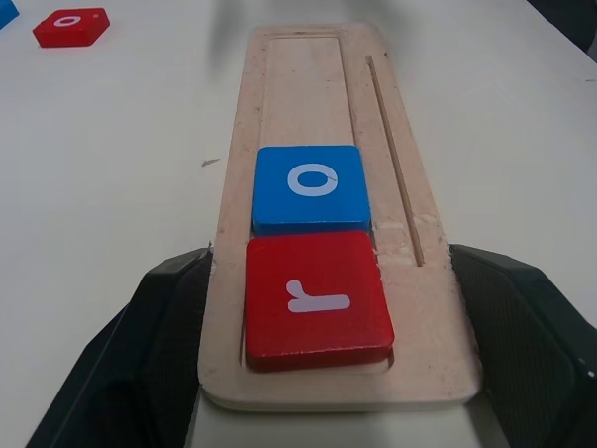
**Question:** Estimate depth: the point at x=208, y=162. [m]
**Answer:** 0.134

**Question:** Give me the depth of the wooden tray at x=433, y=311. [m]
**Answer:** 0.088

**Question:** From this vantage point, how far off is the point at x=160, y=315, in m?
**Answer:** 0.072

**Question:** What's the range from the camera to the point at x=91, y=34, in m?
**Answer:** 0.207

**Question:** I want to know how far the point at x=542, y=28 is from the camera. [m]
**Answer:** 0.190

